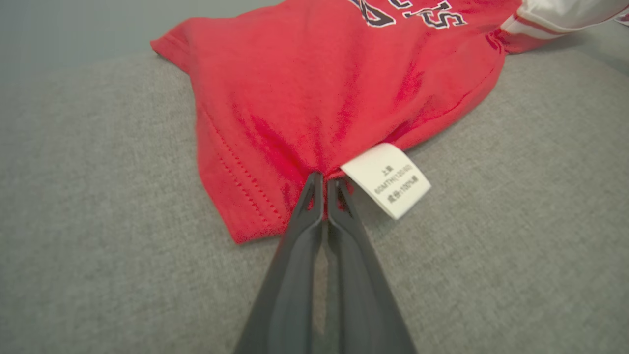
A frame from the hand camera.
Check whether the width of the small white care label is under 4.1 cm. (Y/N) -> Y
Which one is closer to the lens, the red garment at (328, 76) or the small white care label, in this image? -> small white care label
